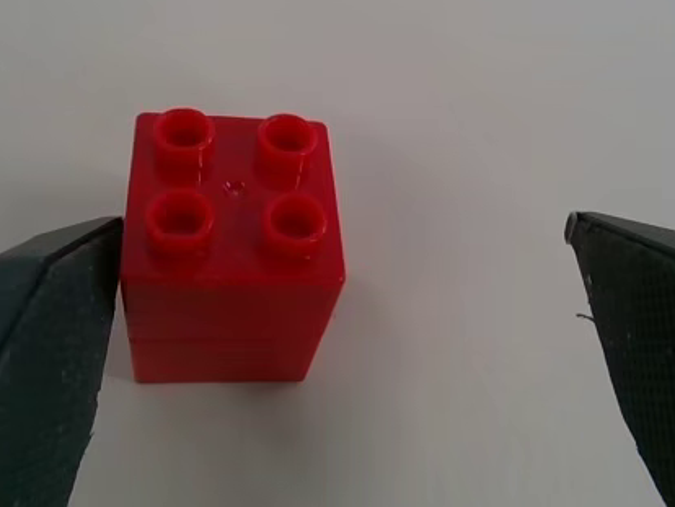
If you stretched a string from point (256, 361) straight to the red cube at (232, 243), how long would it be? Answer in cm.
3.2 cm

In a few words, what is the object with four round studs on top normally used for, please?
Building things in play

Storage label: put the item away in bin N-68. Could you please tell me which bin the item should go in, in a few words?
Bin N-68

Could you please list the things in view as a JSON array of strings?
["red toy brick", "left gripper finger", "right gripper finger", "pale grey surface"]

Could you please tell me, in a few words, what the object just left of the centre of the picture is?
A red toy building brick

